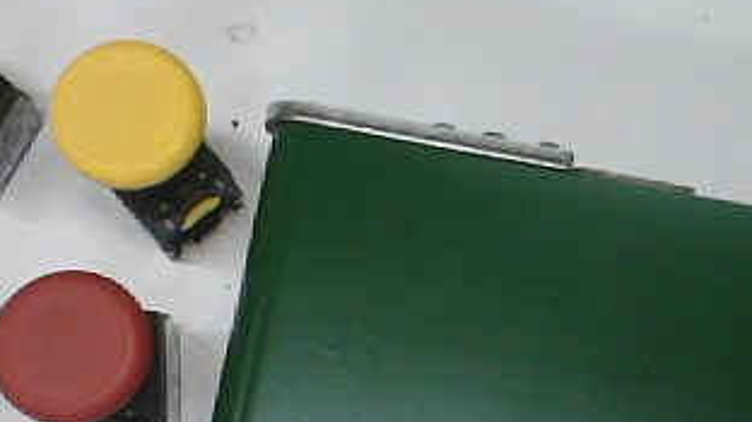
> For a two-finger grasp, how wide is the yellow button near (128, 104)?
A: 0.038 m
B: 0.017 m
A
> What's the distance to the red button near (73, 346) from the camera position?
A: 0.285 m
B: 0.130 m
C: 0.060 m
A
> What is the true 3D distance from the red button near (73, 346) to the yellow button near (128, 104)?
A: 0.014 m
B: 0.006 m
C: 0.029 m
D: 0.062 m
D
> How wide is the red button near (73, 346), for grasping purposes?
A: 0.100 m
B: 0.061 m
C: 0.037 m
C
